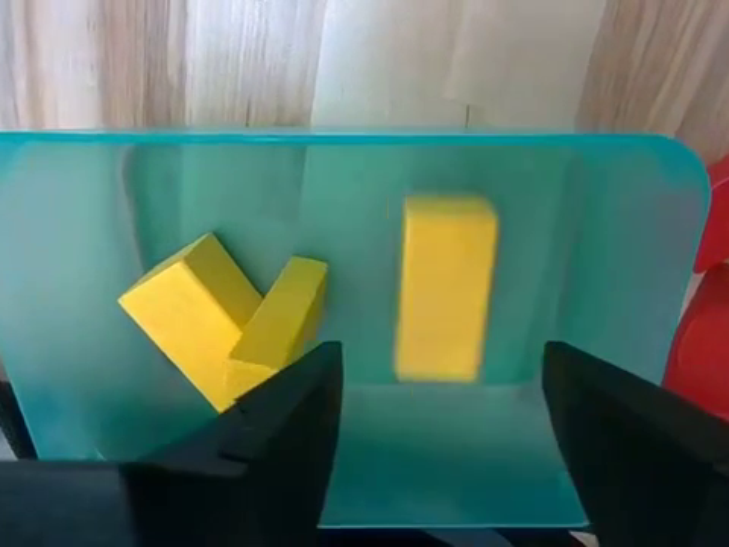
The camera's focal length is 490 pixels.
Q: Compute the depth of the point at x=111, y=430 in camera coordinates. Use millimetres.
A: 222 mm
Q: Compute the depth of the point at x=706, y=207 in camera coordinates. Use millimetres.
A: 165 mm
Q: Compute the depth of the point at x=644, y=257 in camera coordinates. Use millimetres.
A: 188 mm
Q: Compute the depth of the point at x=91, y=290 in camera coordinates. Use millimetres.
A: 207 mm
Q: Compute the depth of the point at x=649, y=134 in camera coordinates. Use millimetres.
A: 169 mm
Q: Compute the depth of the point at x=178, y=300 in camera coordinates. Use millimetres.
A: 171 mm
